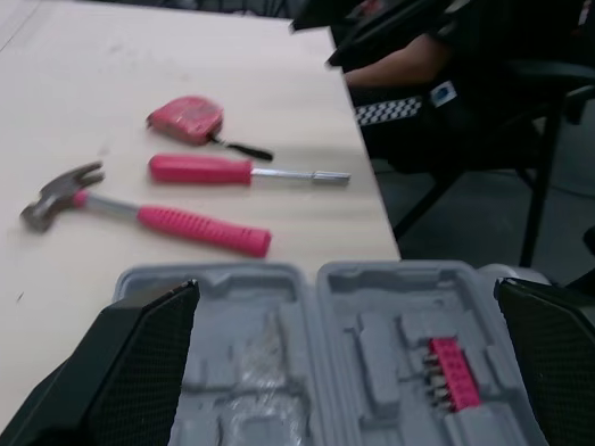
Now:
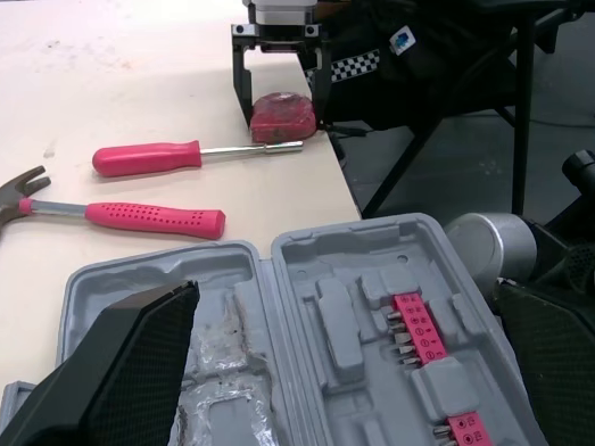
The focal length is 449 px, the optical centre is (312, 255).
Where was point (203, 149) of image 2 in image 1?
[254, 169]
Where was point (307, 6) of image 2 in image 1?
moved
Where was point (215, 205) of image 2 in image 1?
[264, 224]
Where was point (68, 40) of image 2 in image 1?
[132, 47]
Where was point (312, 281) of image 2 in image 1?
[353, 313]
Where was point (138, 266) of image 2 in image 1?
[186, 274]
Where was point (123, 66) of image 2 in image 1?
[182, 79]
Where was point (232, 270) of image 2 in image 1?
[275, 290]
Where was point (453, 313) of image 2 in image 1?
[487, 364]
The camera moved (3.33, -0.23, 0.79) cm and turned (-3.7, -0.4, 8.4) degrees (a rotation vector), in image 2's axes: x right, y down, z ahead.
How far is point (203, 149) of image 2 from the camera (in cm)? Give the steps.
Same point in image 1: (254, 169)
Lens distortion: small
Corrected for the turn = (254, 169) rotated by (3.7, 0.4, -8.4) degrees = (242, 148)
Parallax in x = 242 − 203 = 39 px
Pixels from centre = 242 − 312 = -70 px
Depth = (focal length × move right − pixels from centre × move ahead) / parallax = (449 × 3.33 − (-70) × 0.79) / 39 = (1495.17 − (-55.3)) / 39 = 1550.47 / 39 = 39.8 cm
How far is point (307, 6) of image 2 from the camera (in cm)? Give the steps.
Same point in image 1: it moved, so can't triangulate
Depth ≈ 35.2 cm
